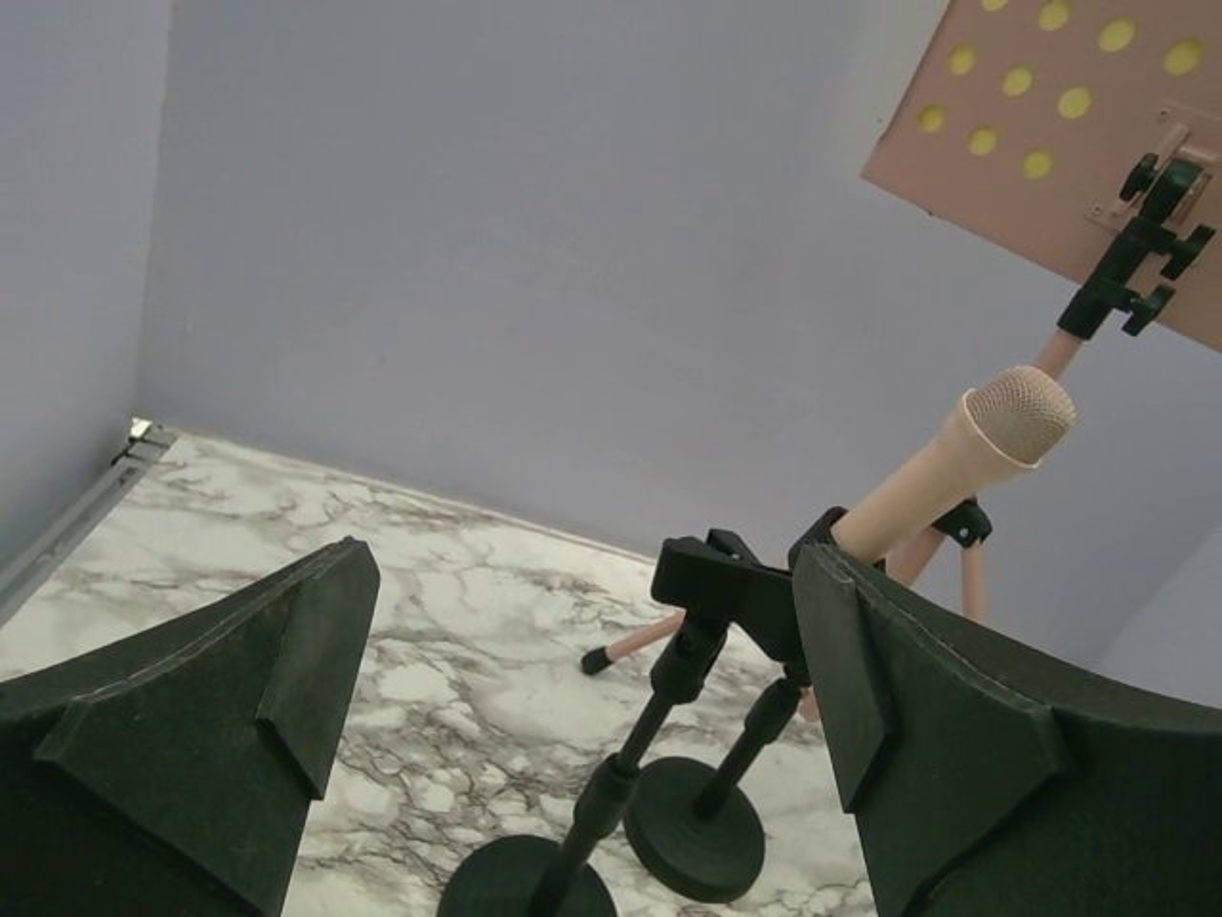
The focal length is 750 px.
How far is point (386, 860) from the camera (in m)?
0.441
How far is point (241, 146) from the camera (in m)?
0.625
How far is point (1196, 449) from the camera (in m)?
0.851
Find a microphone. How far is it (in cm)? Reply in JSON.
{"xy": [1007, 421], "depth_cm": 35.3}
